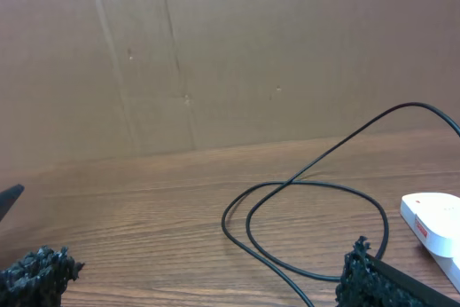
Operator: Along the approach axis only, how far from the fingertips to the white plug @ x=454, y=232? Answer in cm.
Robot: Something like 13.1 cm.
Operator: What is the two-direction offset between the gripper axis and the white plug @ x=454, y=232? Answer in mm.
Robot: It's 217 mm right and 92 mm down in the gripper's frame.
